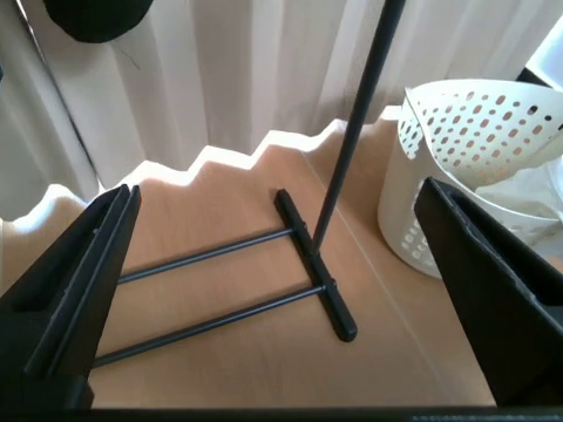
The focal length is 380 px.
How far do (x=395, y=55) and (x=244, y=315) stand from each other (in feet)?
2.49

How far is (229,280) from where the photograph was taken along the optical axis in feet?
2.86

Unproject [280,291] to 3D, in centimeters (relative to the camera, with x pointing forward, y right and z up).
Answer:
(86.9, -0.4, -18.0)

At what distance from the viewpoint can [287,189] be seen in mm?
1046

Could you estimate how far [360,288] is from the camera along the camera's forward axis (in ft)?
2.93

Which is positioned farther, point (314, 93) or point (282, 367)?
point (314, 93)

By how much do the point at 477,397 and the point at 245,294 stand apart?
0.50 metres

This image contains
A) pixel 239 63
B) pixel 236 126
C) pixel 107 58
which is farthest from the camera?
pixel 236 126

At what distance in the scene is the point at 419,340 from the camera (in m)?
0.84

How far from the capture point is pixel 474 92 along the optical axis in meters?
0.89

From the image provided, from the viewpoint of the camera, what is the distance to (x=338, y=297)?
84.3 centimetres

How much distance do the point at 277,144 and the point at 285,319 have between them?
531 millimetres

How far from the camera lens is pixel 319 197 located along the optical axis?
1.04 metres

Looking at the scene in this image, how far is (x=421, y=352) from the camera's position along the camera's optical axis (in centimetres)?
82.3

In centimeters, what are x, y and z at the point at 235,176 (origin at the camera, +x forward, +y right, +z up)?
(105.6, -13.1, 9.6)

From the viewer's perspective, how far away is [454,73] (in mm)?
1204

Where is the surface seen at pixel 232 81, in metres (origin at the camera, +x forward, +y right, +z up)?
(0.889, -0.116, 0.302)

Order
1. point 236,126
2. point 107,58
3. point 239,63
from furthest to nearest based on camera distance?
point 236,126
point 239,63
point 107,58

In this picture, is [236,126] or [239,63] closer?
[239,63]

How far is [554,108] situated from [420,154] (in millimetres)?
394

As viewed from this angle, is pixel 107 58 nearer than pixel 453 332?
Yes

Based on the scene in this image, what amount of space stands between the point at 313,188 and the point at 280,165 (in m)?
0.12

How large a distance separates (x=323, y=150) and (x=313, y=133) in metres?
0.06
